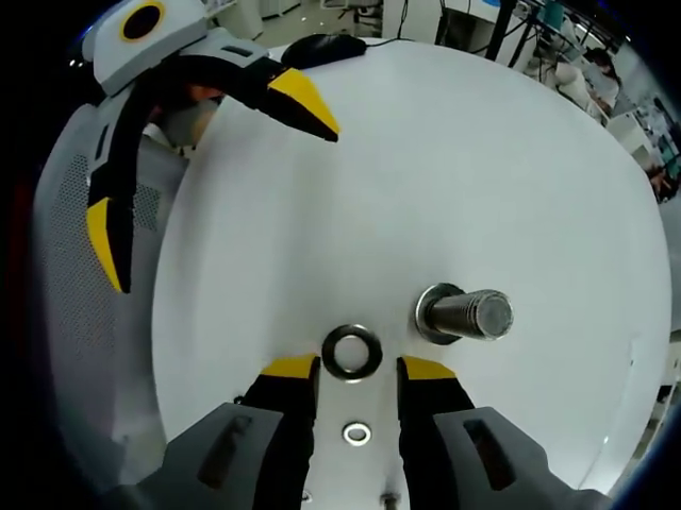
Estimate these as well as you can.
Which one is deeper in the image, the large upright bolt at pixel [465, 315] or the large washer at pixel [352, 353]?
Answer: large washer
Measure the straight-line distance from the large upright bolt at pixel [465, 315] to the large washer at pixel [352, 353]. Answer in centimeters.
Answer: 7.7
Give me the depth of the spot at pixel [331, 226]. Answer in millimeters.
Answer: 147
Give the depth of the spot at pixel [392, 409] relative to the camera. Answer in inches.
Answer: 4.6
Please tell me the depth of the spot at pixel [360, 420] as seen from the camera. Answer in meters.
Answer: 0.117
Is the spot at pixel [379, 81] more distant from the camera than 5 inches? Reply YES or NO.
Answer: YES
